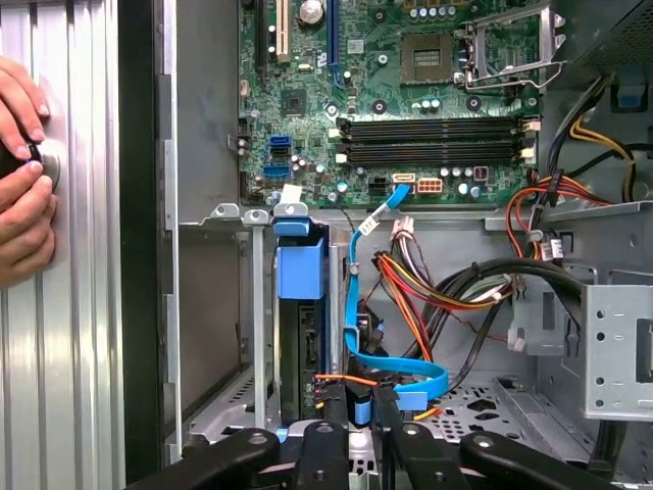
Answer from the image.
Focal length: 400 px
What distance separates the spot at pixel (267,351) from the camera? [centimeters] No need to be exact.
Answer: 21 cm
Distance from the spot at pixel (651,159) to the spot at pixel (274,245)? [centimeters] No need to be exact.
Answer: 31 cm
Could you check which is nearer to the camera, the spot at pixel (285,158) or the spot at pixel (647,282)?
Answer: The spot at pixel (647,282)
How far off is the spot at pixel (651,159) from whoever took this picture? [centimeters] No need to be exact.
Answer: 31 cm
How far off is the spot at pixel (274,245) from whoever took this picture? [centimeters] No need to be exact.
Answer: 22 cm
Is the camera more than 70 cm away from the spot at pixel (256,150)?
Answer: No
